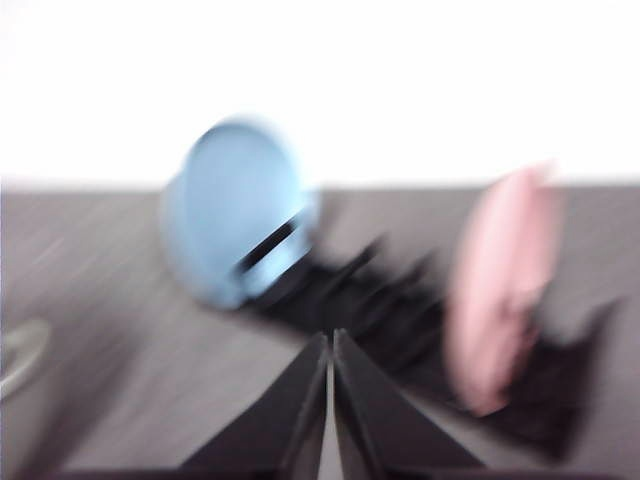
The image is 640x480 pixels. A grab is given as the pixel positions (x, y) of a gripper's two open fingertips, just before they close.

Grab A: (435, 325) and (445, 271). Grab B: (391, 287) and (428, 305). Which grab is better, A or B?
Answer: B

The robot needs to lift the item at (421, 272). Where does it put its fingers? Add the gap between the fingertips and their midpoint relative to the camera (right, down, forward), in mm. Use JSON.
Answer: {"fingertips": [[398, 314], [427, 271]], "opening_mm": 75, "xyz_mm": [88, 55, 467]}

